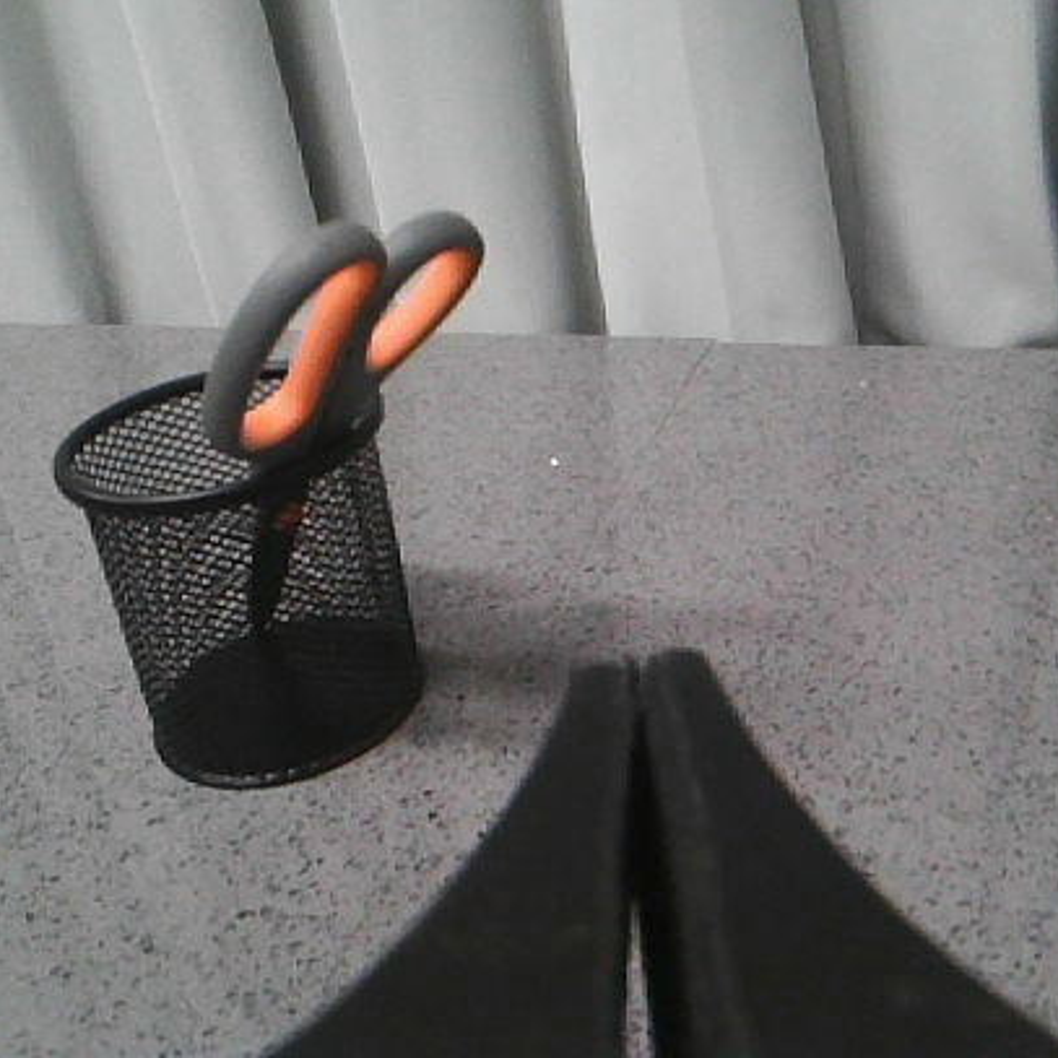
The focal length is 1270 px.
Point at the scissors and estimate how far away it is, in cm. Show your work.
Location: (365, 328)
Opposite edges: (238, 456), (406, 224)
Apparent size = √((406 - 238)² + (456 - 224)²) = 286 px
Physical size ≈ 7.1 cm
Depth = focal length × physical size / apparent size = 1270 × 7.1 / 286 = 31.5 cm
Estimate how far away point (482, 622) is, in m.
0.43
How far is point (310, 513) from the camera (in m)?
0.34
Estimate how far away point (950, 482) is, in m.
0.49
